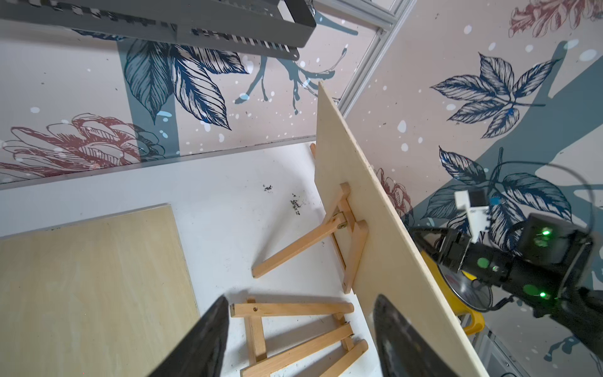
Teleop check — nudging the hand 13 inches forward, would it still be short of the standing easel @ (346, 225)? -> No
How far to the side of the end effector does the standing easel @ (346, 225) lie? Use inches. Roughly is fine. Tell me briefly. -> 3 inches right.
how far ahead along the gripper direction is the prop leg @ (294, 248)
Use inches. Roughly is fine. Tell me briefly. -> Close to 10 inches.
Test item: indicate whether the prop leg @ (294, 248) is located left or right of the gripper. Answer in a sentence. -> That's left.
